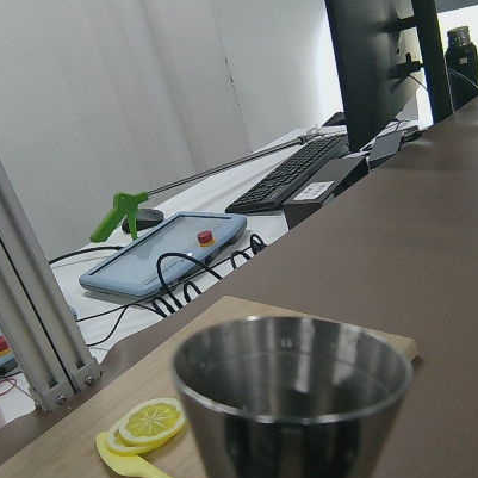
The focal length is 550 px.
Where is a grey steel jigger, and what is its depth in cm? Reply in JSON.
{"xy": [290, 401], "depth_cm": 12.3}
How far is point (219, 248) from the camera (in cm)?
103.4
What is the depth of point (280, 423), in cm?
8.9
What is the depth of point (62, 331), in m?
0.55
